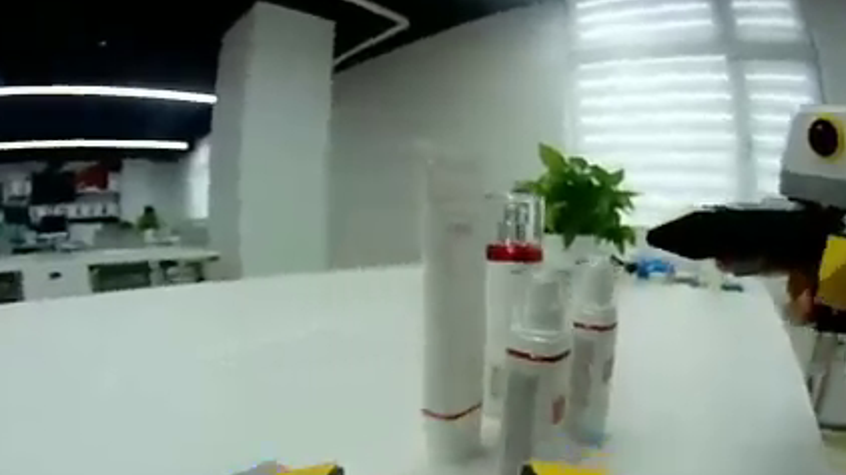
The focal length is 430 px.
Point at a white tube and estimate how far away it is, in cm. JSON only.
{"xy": [452, 193], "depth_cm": 22.9}
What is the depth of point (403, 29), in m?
3.047
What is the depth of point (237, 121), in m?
2.533
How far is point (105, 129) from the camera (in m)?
4.020
